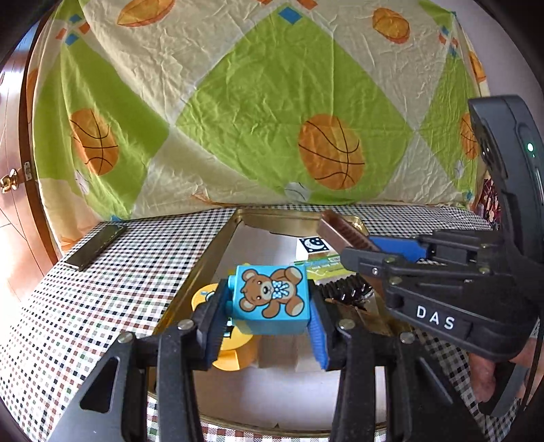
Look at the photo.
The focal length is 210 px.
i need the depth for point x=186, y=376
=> 4.9 cm
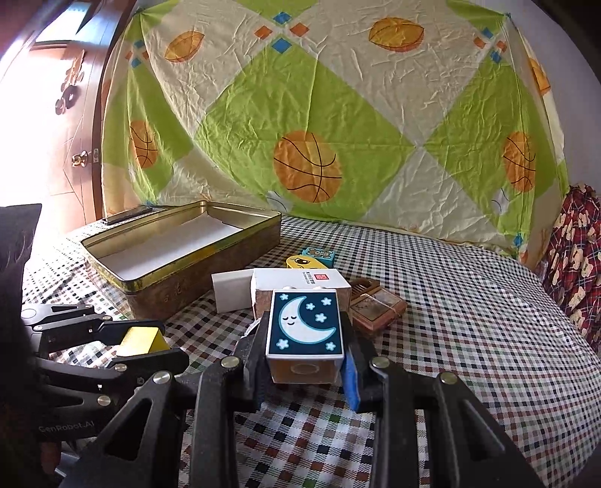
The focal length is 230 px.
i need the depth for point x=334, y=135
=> 43.4 cm
